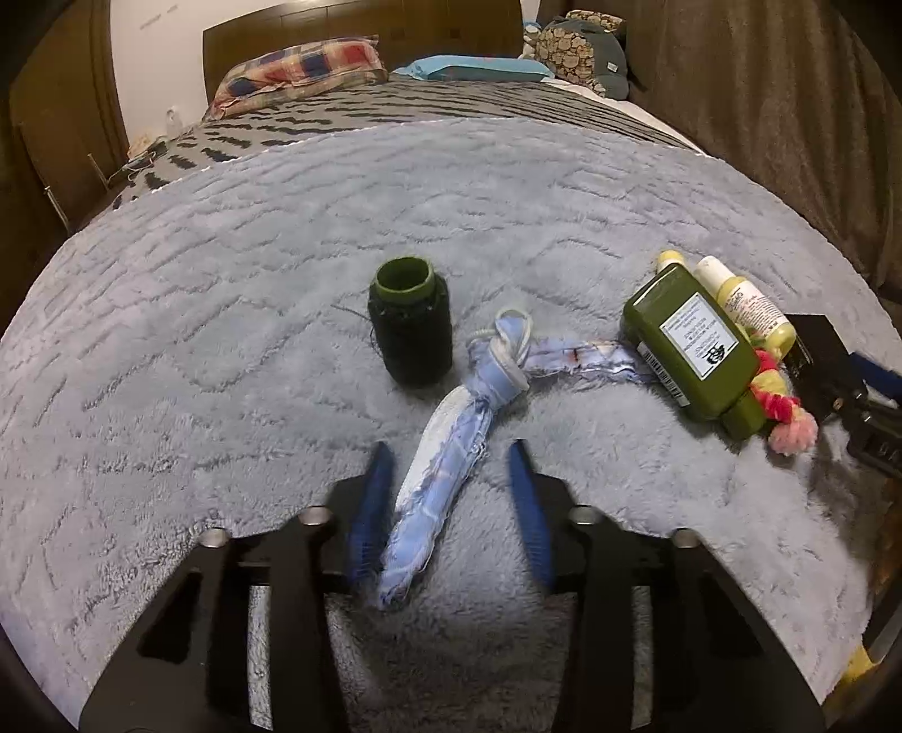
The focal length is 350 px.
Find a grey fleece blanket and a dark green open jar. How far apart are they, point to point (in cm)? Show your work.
Grey fleece blanket: pixel (226, 350), depth: about 14.8 cm
Dark green open jar: pixel (412, 333), depth: about 11.1 cm
Gap across the image: about 10.1 cm
Depth gap = 14.8 - 11.1 = 3.7 cm
Distance = sqrt(gap across the image^2 + depth gap^2) = sqrt(10.1^2 + 3.7^2) = 10.8 cm
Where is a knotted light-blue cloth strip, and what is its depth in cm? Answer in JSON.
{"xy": [451, 451], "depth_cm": 11.3}
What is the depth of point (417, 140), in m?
0.34
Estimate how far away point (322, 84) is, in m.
0.84
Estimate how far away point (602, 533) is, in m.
0.07
